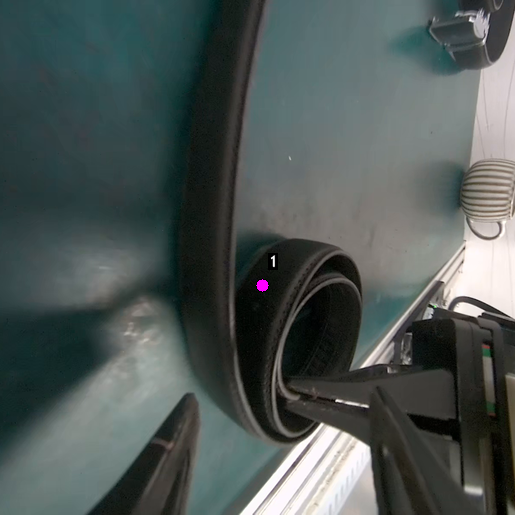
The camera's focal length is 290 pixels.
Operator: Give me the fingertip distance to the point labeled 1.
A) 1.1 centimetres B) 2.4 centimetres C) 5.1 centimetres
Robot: C)
